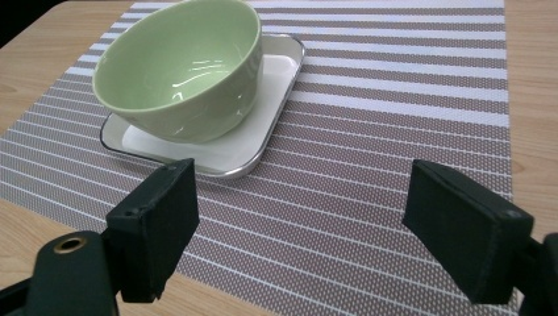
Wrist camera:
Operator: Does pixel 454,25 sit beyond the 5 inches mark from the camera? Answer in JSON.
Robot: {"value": true}
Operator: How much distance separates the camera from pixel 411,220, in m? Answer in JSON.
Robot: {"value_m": 0.095}
